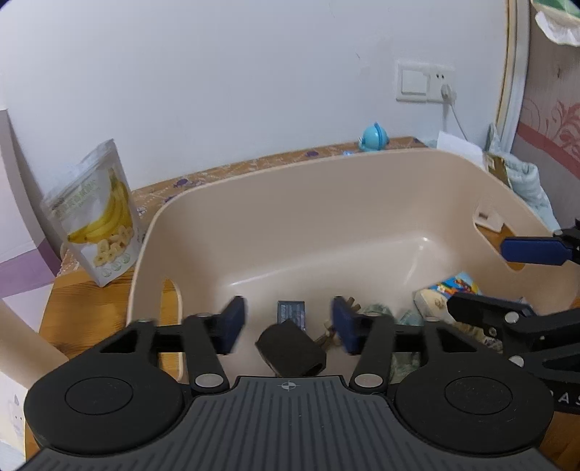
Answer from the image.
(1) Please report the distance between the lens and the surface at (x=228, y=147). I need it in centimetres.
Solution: The depth is 47.9 cm.
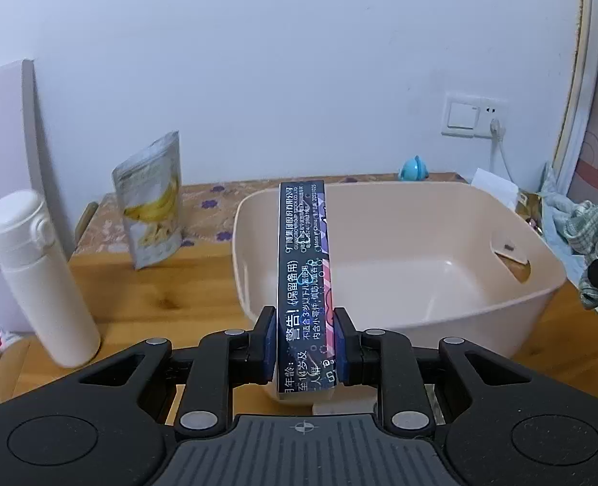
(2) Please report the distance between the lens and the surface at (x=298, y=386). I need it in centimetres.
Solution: The depth is 12.1 cm.
